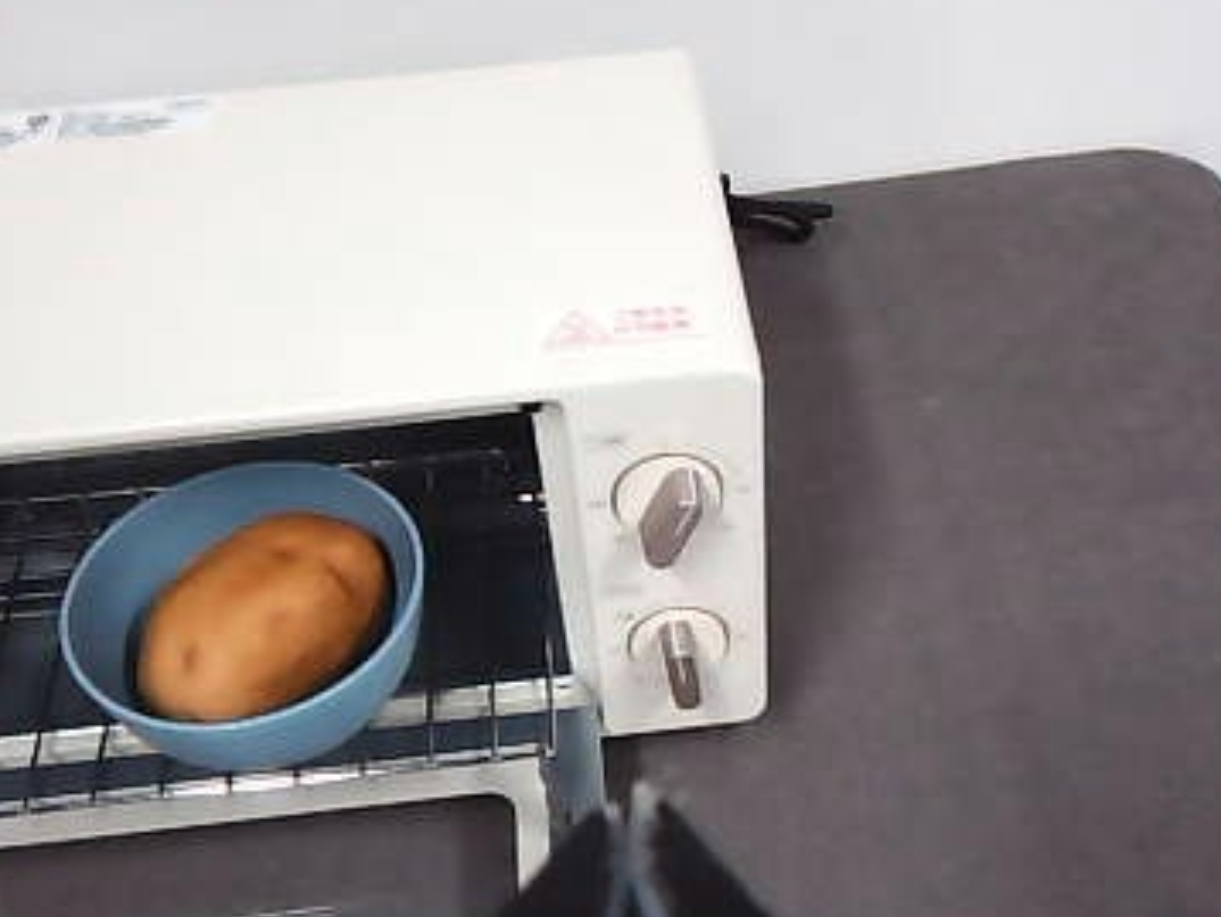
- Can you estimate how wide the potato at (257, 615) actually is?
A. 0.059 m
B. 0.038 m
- A. 0.059 m
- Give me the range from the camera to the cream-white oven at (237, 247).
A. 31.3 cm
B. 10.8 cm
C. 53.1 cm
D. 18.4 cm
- C. 53.1 cm
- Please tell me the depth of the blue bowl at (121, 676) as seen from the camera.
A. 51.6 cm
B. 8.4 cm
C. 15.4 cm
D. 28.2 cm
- A. 51.6 cm
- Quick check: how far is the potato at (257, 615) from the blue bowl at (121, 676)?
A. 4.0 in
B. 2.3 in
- B. 2.3 in
